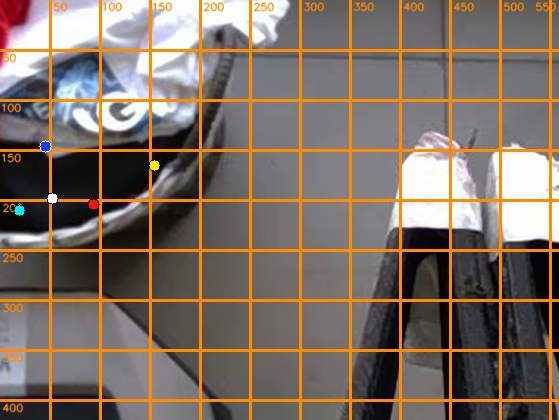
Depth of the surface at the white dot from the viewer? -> 842 mm
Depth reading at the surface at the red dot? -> 843 mm
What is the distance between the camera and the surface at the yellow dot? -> 841 mm
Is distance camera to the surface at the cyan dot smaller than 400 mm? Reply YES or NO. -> NO
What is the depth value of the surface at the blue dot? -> 834 mm
